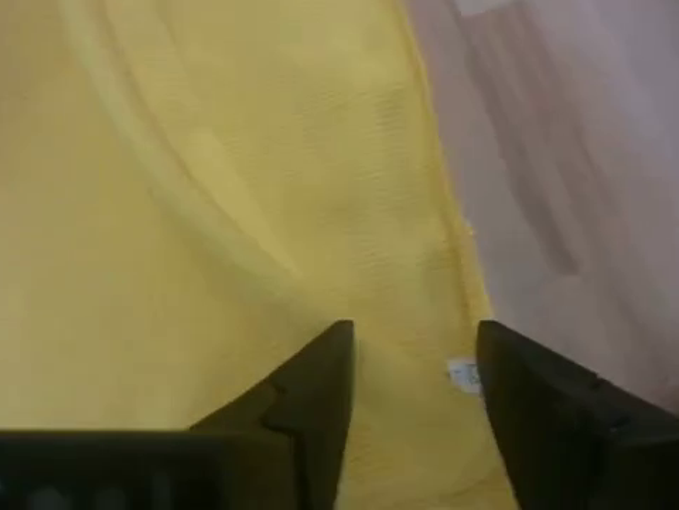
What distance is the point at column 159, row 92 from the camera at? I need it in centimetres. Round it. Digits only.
15

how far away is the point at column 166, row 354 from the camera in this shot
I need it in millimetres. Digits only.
133

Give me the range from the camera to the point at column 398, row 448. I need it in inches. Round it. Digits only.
5

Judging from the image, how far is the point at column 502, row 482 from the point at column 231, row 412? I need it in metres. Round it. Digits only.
0.09

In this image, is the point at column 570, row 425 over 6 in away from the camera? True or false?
false

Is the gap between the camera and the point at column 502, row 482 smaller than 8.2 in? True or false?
true

